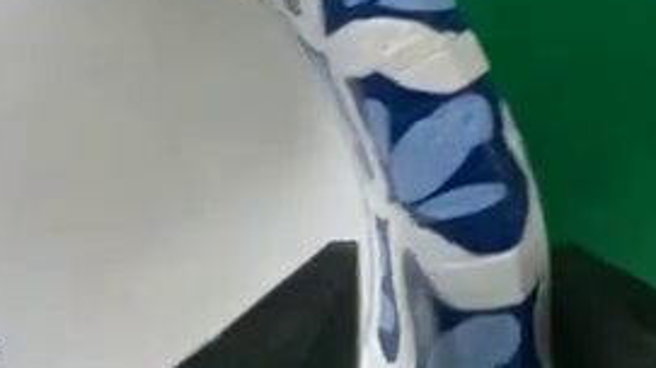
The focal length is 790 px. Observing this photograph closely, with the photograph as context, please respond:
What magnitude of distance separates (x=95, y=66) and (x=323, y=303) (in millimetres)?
73

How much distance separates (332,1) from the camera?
84mm

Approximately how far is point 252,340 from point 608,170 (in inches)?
3.09

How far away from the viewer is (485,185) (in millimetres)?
86

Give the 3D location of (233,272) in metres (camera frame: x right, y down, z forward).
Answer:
(-0.016, 0.015, 0.142)

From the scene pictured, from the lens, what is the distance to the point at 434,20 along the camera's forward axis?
8.4cm

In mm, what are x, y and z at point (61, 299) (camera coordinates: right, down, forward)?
(-50, 22, 154)

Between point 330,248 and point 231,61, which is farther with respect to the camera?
point 231,61

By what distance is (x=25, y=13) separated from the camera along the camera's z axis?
0.449 ft

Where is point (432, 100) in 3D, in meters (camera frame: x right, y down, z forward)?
(0.011, -0.009, 0.084)

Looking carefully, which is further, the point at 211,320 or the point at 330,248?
the point at 211,320

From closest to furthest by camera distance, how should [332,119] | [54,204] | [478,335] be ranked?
[478,335] < [332,119] < [54,204]

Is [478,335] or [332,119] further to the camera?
[332,119]

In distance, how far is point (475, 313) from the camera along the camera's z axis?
91 millimetres

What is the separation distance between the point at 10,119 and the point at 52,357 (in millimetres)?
47

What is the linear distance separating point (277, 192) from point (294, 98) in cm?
1.7

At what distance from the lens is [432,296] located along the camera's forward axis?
0.092m

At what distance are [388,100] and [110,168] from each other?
0.074 m

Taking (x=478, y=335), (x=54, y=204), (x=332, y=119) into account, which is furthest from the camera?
(x=54, y=204)

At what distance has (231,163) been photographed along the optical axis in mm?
136

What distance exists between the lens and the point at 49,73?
14.0cm

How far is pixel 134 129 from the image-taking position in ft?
0.459

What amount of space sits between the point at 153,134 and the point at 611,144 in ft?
0.257
